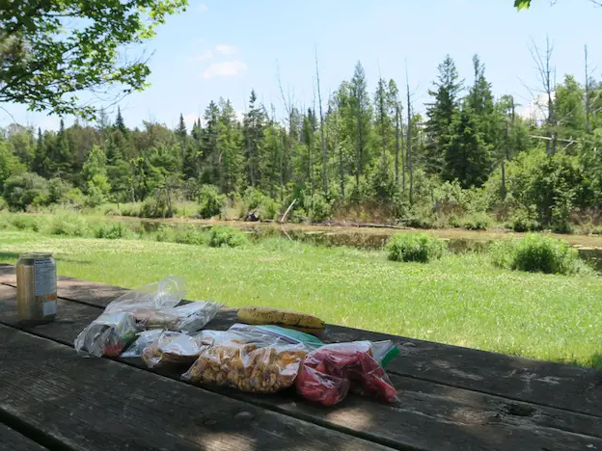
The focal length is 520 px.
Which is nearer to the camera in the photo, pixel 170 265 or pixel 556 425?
pixel 556 425

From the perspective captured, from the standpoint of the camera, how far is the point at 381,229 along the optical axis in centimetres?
3110

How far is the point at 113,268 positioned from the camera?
920 centimetres

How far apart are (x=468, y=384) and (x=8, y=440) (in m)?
1.08

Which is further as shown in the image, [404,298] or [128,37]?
[128,37]

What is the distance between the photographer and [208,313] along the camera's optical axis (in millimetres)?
2016

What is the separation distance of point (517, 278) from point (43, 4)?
11.2m

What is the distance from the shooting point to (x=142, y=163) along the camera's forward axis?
5821 cm

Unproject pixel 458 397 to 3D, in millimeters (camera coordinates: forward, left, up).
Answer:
(1267, -380, -416)

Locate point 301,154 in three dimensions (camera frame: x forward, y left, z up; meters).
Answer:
(55.45, -0.03, 7.54)

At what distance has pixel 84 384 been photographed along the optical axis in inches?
52.2

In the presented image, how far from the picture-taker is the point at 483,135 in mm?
48296

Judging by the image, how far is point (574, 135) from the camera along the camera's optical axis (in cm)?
3970

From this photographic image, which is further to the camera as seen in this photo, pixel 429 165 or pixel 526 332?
pixel 429 165

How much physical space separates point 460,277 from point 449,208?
2484 cm

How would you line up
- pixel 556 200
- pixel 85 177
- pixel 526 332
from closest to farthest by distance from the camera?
pixel 526 332, pixel 556 200, pixel 85 177

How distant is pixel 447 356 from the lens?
1.65 metres

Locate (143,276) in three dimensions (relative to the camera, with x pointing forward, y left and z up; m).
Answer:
(8.29, 2.55, -0.82)

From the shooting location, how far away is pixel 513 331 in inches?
215

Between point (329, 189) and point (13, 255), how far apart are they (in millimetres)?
35614

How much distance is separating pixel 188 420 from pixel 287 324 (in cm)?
69

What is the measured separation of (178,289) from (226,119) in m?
71.0

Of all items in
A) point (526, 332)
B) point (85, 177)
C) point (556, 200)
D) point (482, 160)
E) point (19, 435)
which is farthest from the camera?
point (85, 177)
